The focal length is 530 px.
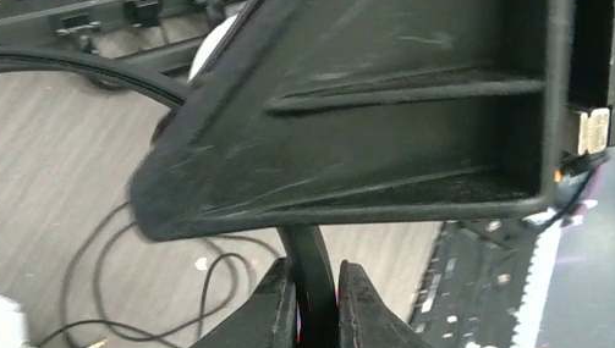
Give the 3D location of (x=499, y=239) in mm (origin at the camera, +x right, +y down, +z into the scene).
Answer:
(199, 69, 538)

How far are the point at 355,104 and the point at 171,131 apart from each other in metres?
0.035

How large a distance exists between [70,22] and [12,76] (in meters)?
0.071

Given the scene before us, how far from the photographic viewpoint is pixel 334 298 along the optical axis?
11.6cm

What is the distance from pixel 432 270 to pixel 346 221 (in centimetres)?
42.9

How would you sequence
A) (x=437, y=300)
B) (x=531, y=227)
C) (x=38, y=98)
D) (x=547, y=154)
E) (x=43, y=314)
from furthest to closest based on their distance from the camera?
(x=531, y=227) > (x=437, y=300) > (x=38, y=98) > (x=43, y=314) > (x=547, y=154)

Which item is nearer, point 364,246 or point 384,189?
point 384,189

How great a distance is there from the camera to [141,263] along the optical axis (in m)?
0.437

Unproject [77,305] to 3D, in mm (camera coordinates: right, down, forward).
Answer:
(-180, 104, 412)

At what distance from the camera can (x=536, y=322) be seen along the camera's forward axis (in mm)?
518

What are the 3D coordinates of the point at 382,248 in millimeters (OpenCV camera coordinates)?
(72, 72, 503)

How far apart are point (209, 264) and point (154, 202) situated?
0.362 meters

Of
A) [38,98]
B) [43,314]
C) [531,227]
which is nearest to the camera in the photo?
[43,314]

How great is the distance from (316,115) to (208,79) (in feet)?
0.069

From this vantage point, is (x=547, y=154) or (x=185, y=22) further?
(x=185, y=22)

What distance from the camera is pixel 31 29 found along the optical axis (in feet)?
1.461

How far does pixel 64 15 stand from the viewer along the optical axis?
44.3 cm

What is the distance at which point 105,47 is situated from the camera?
0.490 m

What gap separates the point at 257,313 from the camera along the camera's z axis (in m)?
0.098

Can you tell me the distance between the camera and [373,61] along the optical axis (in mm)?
98

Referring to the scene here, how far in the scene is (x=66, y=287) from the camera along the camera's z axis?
16.28 inches

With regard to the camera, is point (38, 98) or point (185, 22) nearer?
point (38, 98)

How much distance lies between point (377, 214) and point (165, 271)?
0.370 meters
